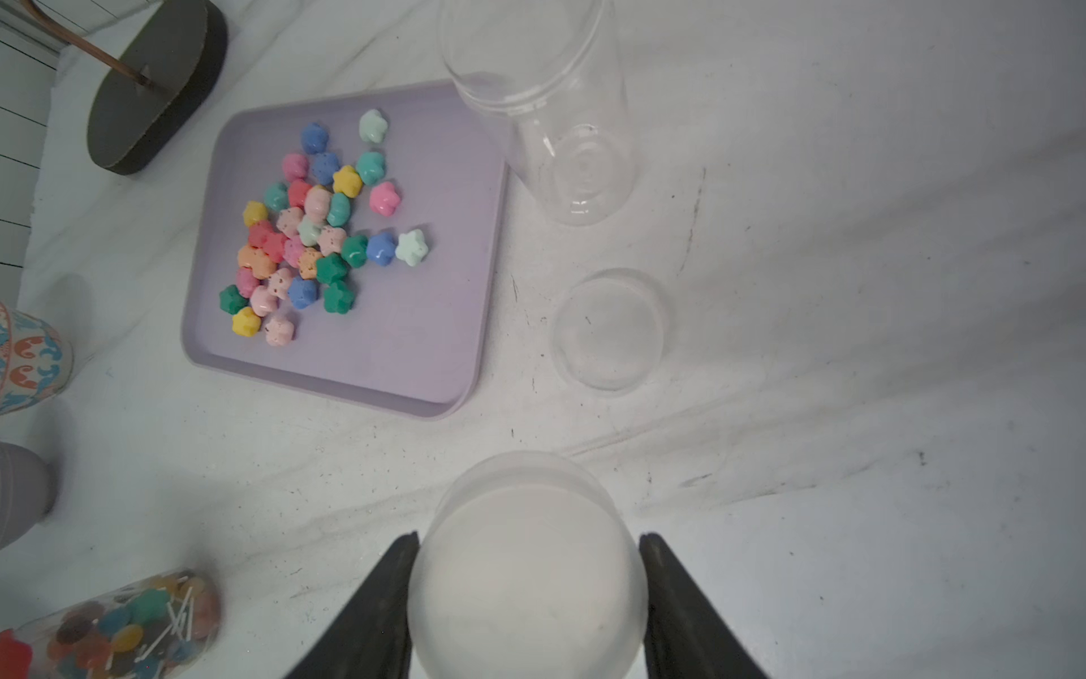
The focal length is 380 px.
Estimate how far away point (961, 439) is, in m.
0.167
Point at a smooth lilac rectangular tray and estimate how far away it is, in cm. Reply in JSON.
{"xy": [410, 351], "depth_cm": 27.2}
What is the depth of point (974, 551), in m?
0.162
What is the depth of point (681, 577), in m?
0.078
